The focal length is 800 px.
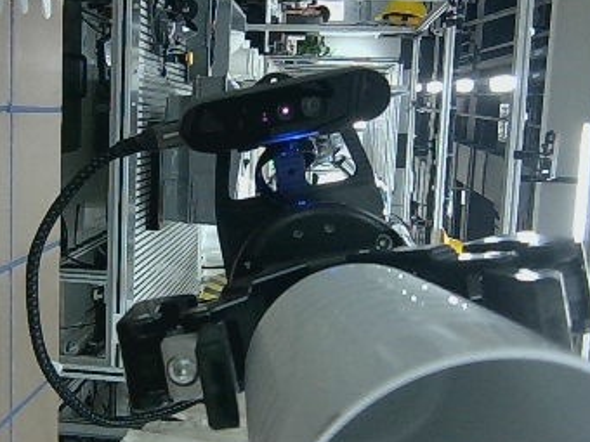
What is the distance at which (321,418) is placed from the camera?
132mm

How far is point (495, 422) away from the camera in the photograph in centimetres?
20.0

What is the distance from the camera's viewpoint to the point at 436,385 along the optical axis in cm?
21.9

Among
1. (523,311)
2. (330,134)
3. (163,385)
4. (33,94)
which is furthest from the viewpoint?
(33,94)

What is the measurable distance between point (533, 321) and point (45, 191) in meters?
1.21

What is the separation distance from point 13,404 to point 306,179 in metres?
1.07

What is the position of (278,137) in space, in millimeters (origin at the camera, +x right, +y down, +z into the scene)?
(-7, -33, 316)

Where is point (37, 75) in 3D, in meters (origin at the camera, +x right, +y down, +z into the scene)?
(-0.411, -0.234, 1.244)

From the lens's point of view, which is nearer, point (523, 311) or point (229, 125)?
point (523, 311)

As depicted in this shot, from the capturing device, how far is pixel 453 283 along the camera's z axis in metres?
0.24

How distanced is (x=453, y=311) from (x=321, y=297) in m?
0.03

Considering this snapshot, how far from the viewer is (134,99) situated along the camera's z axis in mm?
1816

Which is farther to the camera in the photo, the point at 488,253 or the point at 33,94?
the point at 33,94

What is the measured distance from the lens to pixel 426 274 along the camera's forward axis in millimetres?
249

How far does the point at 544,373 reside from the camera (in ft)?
0.59

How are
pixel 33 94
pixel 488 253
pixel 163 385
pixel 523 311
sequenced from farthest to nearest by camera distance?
pixel 33 94 > pixel 488 253 > pixel 163 385 > pixel 523 311

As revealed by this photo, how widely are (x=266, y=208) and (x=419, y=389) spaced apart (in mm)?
120

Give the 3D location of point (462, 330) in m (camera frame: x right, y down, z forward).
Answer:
(0.029, 0.019, 0.147)

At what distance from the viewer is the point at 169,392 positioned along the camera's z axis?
23.9 cm

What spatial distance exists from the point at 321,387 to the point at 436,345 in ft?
0.07

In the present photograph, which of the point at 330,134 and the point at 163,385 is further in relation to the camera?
the point at 330,134

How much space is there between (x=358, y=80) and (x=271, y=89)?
36mm

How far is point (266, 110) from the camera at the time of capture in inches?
12.47
